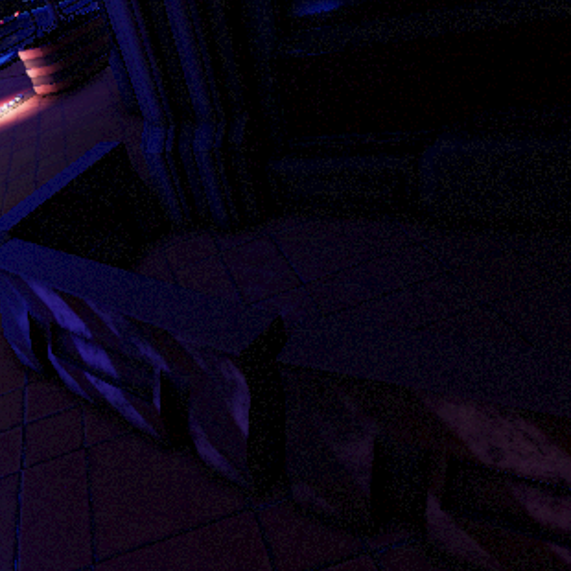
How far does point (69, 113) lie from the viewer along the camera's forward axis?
10.1m

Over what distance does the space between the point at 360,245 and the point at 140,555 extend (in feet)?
9.50

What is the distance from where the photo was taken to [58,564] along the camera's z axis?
2.78m

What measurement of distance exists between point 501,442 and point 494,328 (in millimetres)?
1606

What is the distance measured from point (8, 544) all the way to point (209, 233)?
10.8 feet

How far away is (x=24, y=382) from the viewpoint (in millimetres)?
4173

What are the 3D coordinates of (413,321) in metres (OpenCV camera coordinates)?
(0.78, 0.26, 3.91)

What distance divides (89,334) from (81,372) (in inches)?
12.3

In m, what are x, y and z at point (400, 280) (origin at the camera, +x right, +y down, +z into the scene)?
(0.75, 0.01, 4.30)

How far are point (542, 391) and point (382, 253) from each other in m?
2.60

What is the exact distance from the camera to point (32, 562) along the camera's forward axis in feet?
9.23

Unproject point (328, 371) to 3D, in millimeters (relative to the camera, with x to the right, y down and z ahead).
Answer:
(161, 357, 2390)

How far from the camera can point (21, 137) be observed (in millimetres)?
9715

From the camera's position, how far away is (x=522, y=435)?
2.14m

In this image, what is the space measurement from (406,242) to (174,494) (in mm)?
2615

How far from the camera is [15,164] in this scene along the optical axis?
8588mm

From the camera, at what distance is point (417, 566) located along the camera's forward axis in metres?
2.52

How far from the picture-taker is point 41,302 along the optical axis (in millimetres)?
3731
